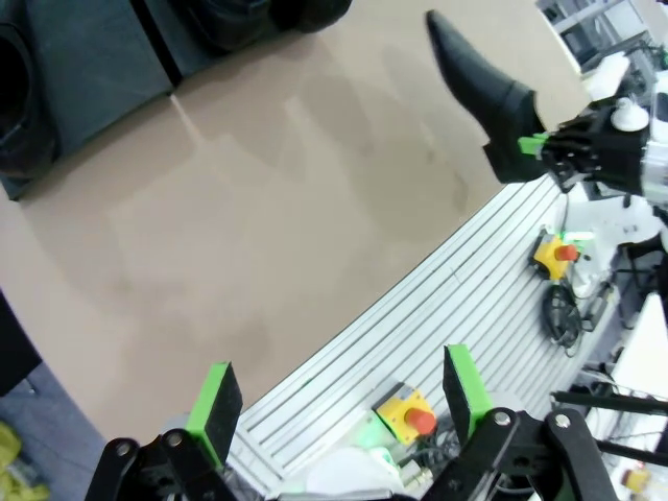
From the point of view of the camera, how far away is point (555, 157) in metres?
0.376

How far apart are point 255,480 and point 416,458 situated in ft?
0.976

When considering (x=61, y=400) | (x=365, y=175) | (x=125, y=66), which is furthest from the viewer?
(x=61, y=400)

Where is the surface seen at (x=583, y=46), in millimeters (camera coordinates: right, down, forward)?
(1609, -1386, 1837)

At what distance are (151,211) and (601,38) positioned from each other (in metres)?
2.837

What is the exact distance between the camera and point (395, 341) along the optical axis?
2.153 ft

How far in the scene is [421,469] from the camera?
2.037 ft

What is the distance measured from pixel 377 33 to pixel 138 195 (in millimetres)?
425

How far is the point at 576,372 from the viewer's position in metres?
0.846

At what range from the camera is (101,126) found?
1.028 feet

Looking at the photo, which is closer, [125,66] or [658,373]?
[125,66]

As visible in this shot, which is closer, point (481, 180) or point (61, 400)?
point (481, 180)

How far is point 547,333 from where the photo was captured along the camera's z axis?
0.815 metres

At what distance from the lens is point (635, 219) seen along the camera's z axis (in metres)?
0.653

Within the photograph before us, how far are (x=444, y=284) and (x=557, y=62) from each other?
2.045 feet

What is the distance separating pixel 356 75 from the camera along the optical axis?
0.503 meters

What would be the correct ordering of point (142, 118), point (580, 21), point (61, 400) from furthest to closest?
point (580, 21), point (61, 400), point (142, 118)

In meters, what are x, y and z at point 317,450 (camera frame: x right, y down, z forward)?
(-0.036, 0.327, 0.586)

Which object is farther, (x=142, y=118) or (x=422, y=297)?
(x=422, y=297)

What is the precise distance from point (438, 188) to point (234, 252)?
30.8cm

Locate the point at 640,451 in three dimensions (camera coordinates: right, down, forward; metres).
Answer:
(0.677, 0.436, 0.569)

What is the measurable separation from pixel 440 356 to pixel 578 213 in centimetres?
51.2

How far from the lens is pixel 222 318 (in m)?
0.415
